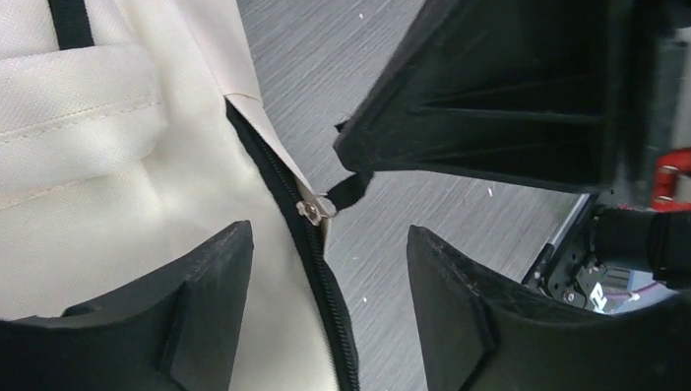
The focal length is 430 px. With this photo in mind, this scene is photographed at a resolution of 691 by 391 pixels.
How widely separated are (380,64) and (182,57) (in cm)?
18.4

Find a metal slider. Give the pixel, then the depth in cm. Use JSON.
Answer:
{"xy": [314, 210], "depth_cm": 17.0}

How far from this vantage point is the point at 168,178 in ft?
0.557

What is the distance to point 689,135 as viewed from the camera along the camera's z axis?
0.085 meters

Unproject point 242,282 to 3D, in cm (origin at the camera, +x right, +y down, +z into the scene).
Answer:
(-3.2, 2.7, 13.3)

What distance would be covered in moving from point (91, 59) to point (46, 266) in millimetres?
75

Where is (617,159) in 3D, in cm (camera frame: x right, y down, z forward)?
(6.5, -0.9, 10.3)

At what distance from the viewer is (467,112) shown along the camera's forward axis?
11.6cm

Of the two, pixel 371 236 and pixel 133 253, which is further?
pixel 371 236

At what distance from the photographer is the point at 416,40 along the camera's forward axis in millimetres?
106

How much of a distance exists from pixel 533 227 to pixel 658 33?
0.383m

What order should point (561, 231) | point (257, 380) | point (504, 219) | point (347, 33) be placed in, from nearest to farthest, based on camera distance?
point (257, 380), point (347, 33), point (504, 219), point (561, 231)

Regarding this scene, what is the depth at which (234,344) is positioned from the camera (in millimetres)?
122

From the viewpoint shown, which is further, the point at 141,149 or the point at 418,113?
the point at 141,149

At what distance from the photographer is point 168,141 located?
16.9 centimetres

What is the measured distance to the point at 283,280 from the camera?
0.541ft

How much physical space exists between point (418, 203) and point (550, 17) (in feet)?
0.850

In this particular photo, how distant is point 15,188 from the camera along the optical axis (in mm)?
135
